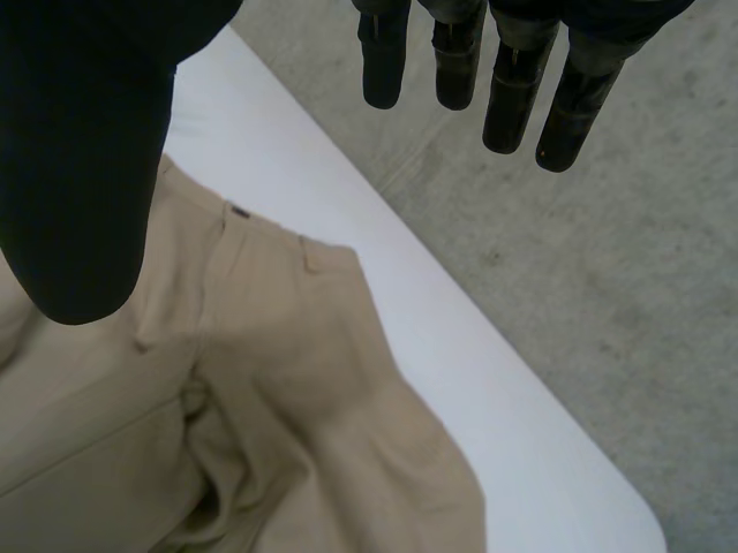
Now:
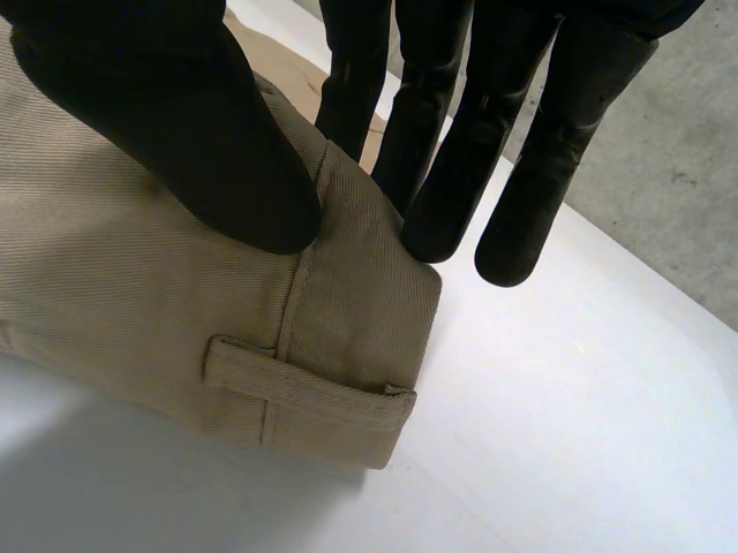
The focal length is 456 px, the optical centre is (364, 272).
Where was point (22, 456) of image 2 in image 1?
out of view
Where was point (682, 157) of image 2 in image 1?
[610, 333]
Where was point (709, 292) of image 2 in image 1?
[620, 453]
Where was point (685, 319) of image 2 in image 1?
[586, 480]
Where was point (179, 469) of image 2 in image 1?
out of view
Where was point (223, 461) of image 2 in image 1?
out of view
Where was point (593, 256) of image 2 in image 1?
[515, 408]
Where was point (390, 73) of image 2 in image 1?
[383, 200]
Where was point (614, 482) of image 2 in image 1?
out of view
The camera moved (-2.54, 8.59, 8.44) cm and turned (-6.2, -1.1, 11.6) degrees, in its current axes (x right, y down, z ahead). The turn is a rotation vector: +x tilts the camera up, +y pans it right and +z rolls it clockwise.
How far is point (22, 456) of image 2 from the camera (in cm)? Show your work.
Match in image 1: out of view, so can't triangulate
Depth ≈ 11.7 cm
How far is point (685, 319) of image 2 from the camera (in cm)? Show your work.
Match in image 1: (586, 480)
Lens distortion: small
Corrected for the turn = (586, 480) rotated by (6.2, 1.1, -11.6) degrees = (620, 378)
Disparity in x = 620 - 685 = -65 px
Pixels from centre = 620 - 364 = 256 px
Depth = (focal length * move right - pixels from centre * move ahead) / disparity = (456 * (-2.54) - 256 * 8.44) / (-65) = (-1158.24 - 2160.64) / (-65) = -3318.88 / (-65) = 51.1 cm
